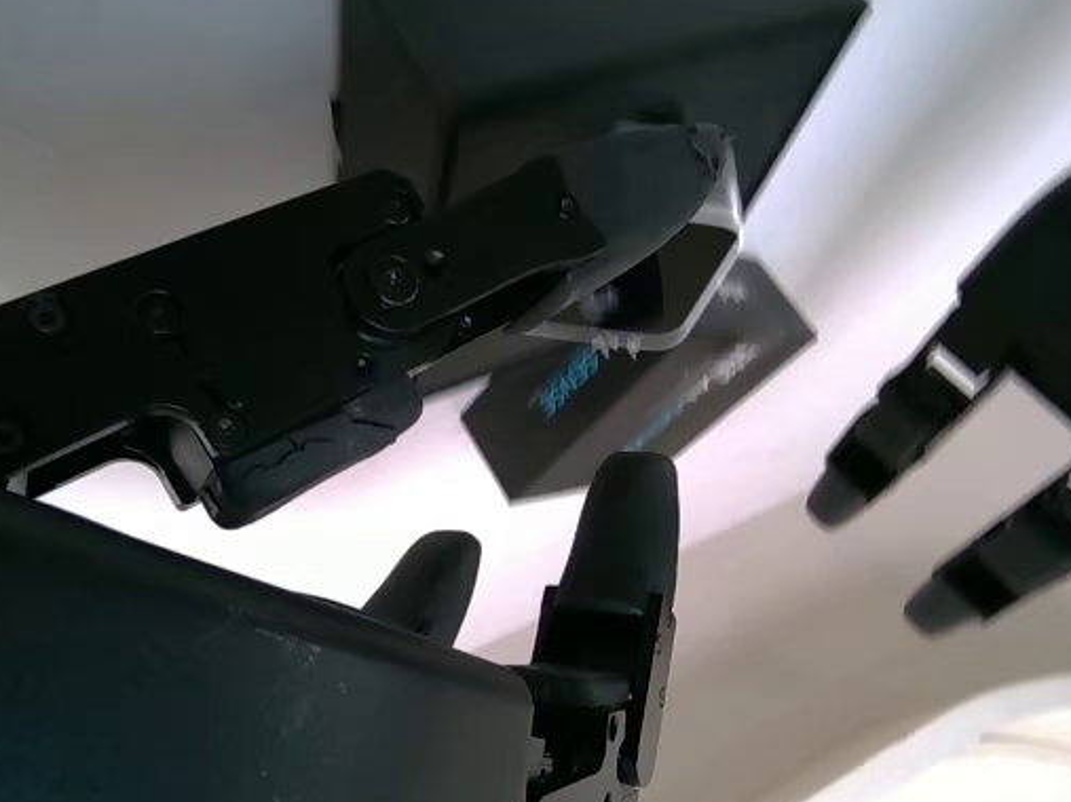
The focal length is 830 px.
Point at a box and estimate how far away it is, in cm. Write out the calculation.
Pixel: (569, 408)
Edge pixels: (487, 458), (798, 315)
Apparent size = √((798 − 487)² + (458 − 315)²) = 342 px
Real size ≈ 11.7 cm
Depth = focal length × real size ÷ apparent size = 830 × 11.7 ÷ 342 = 28.4 cm
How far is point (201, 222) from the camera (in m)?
0.16
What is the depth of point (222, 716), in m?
0.06
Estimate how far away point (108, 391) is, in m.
0.08
